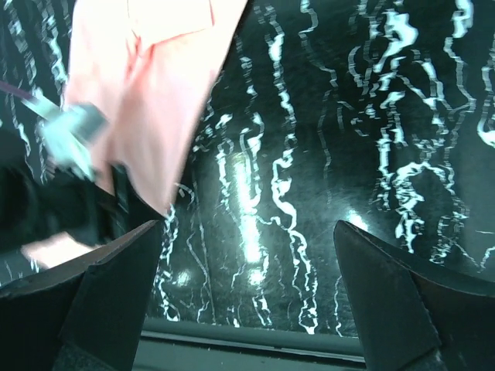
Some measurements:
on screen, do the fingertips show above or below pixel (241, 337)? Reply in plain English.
The fingertips appear above pixel (241, 337) in the picture.
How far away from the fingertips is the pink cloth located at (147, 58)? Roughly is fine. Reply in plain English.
Straight-line range from the fingertips to the pink cloth located at (147, 58): 318 millimeters.
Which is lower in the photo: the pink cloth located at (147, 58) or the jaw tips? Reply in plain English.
In the photo, the jaw tips appear lower than the pink cloth located at (147, 58).
